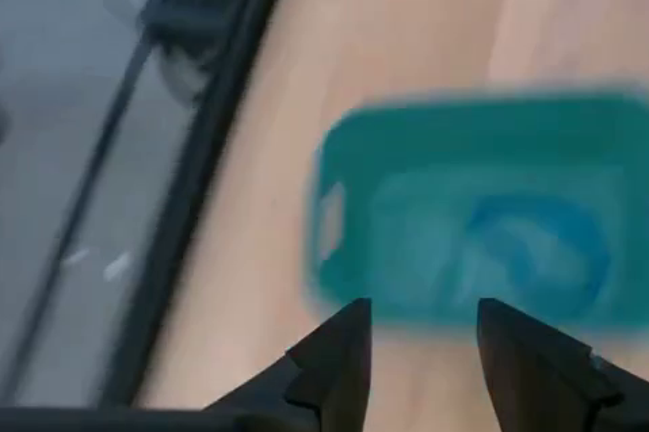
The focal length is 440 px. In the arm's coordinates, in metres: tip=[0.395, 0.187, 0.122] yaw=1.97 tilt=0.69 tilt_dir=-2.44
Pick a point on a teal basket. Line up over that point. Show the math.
Teal basket: at (512, 198)
Spot straight below the gripper: (467, 356)
Error right in the picture: about 0.029 m
Error up in the picture: about 0.081 m
Picture right, in the arm's axes = (cos(yaw), sin(yaw)) = (cos(1.97), sin(1.97)) = (-0.389, 0.921)
Picture up, in the arm's axes = (-sin(yaw), cos(yaw)) = (-0.921, -0.389)
Move = error right * picture right + error up * picture up = 0.029 * (-0.389, 0.921) + 0.081 * (-0.921, -0.389) = (-0.086, -0.005) m
New position = tip + move = (0.395, 0.187) + (-0.086, -0.005) = (0.309, 0.182) m
Length of the move = sqrt((-0.086)^2 + (-0.005)^2) = 0.086 m
Lined up already (within 0.02 m)? 0.086 >= 0.02, so no
